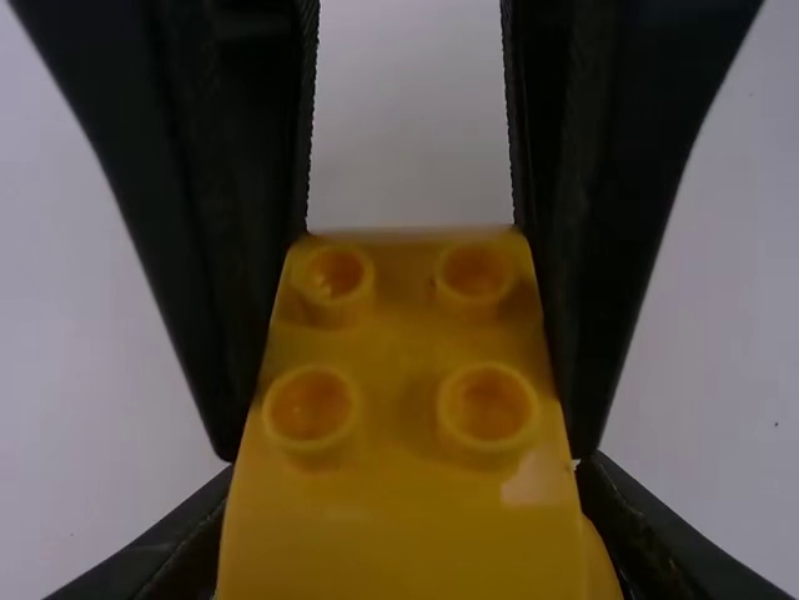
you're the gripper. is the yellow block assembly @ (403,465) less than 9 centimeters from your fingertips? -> Yep.
